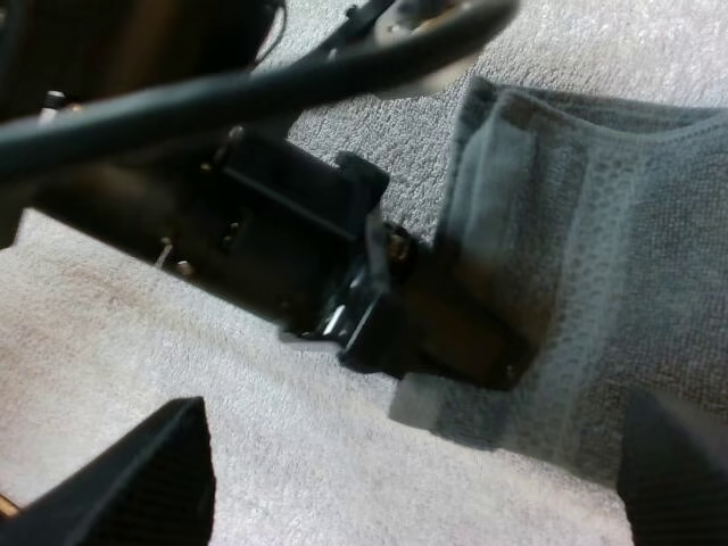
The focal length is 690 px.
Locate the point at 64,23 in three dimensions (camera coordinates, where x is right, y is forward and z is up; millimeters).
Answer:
(-70, 158, 59)

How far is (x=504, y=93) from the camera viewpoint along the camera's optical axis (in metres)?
0.333

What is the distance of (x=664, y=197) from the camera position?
0.960 ft

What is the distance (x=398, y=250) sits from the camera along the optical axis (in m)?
0.236

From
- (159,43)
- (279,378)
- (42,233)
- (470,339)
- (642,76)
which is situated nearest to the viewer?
(159,43)

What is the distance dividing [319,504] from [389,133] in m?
0.191

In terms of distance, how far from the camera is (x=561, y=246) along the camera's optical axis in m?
0.309

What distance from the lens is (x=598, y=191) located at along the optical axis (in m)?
0.305

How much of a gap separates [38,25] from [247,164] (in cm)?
6.5

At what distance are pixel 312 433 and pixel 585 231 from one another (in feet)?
0.545

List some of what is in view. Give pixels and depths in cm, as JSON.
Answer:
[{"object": "small folded grey-green towel", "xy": [592, 262], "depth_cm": 30.2}]

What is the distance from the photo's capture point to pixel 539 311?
12.00 inches

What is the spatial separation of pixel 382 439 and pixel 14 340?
0.282 m

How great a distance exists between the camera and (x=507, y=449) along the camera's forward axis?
306mm

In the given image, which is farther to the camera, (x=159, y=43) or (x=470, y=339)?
(x=470, y=339)

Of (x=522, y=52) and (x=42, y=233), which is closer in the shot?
(x=522, y=52)

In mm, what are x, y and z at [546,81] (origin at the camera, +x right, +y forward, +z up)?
(81, 325, 95)

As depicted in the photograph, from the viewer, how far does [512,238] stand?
31.4cm
